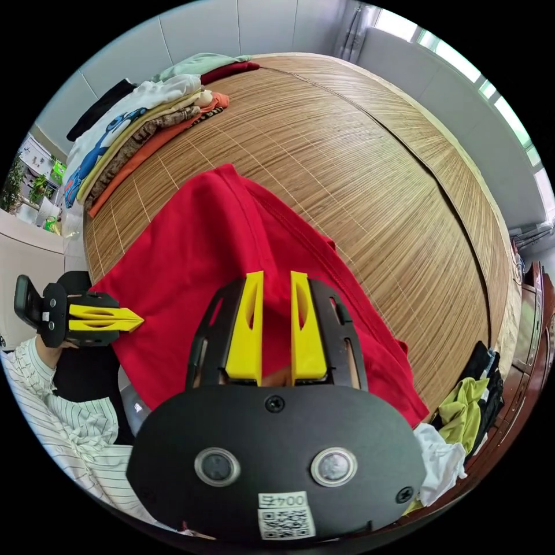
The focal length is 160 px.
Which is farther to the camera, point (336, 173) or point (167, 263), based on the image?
point (336, 173)

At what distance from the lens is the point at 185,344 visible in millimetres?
188

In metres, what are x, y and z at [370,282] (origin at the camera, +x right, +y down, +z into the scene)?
(0.142, 0.003, 0.225)

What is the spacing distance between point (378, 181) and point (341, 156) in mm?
87

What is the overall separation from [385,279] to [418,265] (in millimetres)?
89

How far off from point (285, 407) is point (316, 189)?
10.82 inches

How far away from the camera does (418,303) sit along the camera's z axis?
0.736ft

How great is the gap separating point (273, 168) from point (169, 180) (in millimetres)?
191

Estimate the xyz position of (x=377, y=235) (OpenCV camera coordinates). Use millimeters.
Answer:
(161, -74, 227)

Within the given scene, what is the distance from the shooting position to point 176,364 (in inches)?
7.24

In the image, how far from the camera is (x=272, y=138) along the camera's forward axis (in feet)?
0.789

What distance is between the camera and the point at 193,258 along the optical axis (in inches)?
7.62

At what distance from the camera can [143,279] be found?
18.5cm

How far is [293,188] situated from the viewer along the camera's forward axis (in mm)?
232

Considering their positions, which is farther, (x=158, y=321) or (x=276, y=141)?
(x=276, y=141)

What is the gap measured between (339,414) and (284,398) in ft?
0.065

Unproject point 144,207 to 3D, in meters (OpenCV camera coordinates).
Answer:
(-0.241, -0.133, 0.211)

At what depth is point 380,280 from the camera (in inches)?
8.89

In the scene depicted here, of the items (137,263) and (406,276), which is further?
(406,276)

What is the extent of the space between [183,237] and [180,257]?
28 mm

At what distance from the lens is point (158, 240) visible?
188 millimetres
